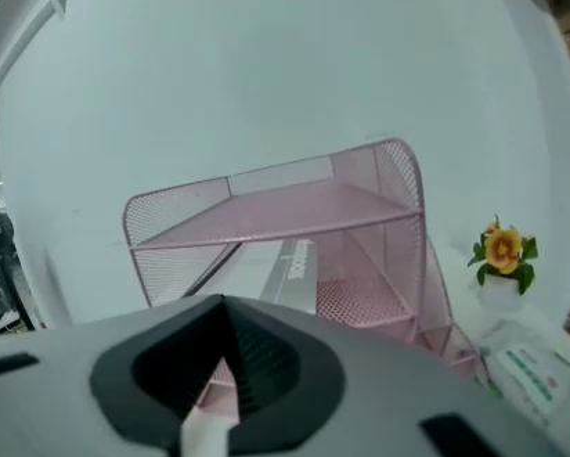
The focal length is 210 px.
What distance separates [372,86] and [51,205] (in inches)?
49.59

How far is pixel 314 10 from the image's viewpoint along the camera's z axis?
353 millimetres

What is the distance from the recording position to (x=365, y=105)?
16.54 inches

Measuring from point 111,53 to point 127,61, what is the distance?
4.10 inches

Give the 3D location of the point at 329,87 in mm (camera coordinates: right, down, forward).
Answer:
(115, -306, 413)

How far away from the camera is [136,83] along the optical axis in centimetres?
41.4

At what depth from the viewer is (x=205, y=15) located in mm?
356

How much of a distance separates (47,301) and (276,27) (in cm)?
174.8

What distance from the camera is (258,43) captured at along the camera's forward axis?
384 millimetres

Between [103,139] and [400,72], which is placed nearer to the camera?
[400,72]

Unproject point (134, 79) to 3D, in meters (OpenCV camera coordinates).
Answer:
(-0.421, -0.435, 0.410)

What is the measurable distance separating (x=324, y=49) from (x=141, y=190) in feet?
2.028

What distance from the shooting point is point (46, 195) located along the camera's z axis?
21.68 inches

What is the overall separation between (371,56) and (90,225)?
1021 millimetres

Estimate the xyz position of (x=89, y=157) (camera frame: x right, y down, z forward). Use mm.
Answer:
(-662, -232, 488)

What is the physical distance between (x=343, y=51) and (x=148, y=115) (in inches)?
21.05

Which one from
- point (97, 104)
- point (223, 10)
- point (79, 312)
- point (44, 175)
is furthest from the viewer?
point (79, 312)

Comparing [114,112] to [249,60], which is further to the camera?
[114,112]

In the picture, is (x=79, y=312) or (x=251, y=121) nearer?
(x=251, y=121)

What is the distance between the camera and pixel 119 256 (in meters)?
0.589

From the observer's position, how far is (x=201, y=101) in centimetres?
43.1

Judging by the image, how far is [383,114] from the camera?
1.389ft

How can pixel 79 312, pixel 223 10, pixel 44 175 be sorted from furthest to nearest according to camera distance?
pixel 79 312 → pixel 44 175 → pixel 223 10
